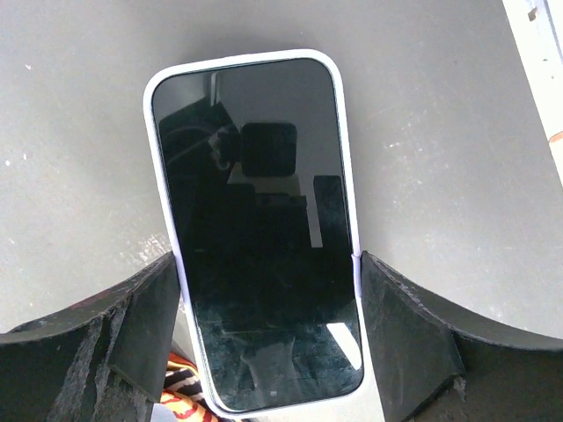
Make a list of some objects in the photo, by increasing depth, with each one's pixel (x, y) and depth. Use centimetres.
- white plastic strip: [537, 27]; 14.9 cm
- orange and black fabric: [182, 393]; 20.1 cm

